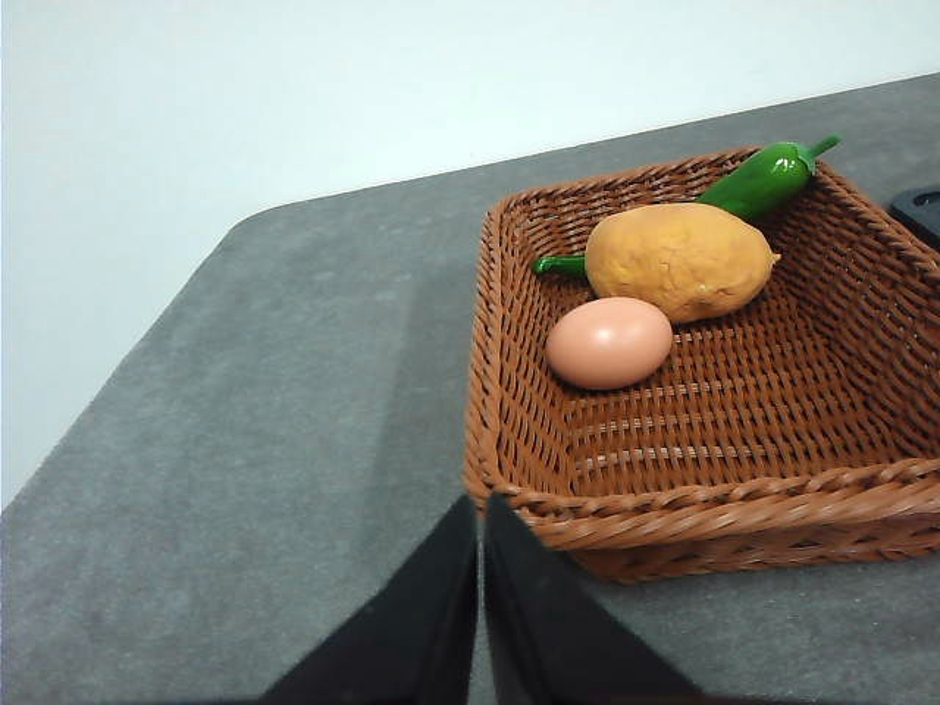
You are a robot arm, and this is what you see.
Next: the basket or the pale pink egg, which is closer to the camera? the basket
Looking at this picture, how long is the pale pink egg? 6.0 cm
From this photo, how wide is the pale pink egg? 4.2 cm
How far from the camera would you say the orange fruit is? 32.4 cm
If you stretched a string from the chili @ (757, 181) straight to the basket @ (689, 514), how long would it be? 24.5 cm
